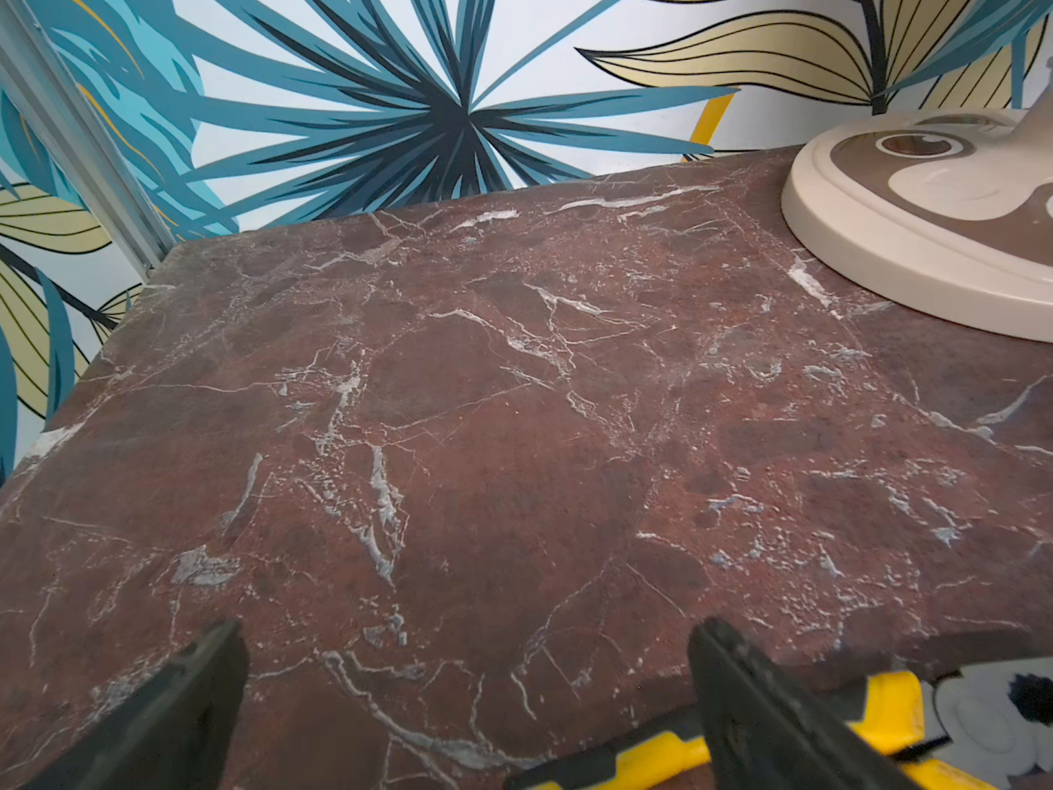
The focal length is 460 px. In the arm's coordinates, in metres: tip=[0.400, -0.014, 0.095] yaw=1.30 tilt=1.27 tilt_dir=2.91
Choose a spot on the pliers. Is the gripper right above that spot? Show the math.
Pliers: at (986, 725)
Going straight down, the gripper lands at: (494, 730)
Gap right in the image ~ 0.135 m
Gap up in the image ~ -0.005 m
Image right, in the arm's axes = (cos(yaw), sin(yaw)) = (cos(1.30), sin(1.30)) = (0.267, 0.964)
Image up, in the arm's axes = (-sin(yaw), cos(yaw)) = (-0.964, 0.267)
Move = gap right * image right + gap up * image up = 0.135 * (0.267, 0.964) + (-0.005) * (-0.964, 0.267) = (0.041, 0.129) m
Target = tip + move = (0.400, -0.014) + (0.041, 0.129) = (0.441, 0.115) m
Distance to move = sqrt(0.041**2 + 0.129**2) = 0.135 m
Lined up (within 0.02 m)? 0.135 >= 0.02, so no
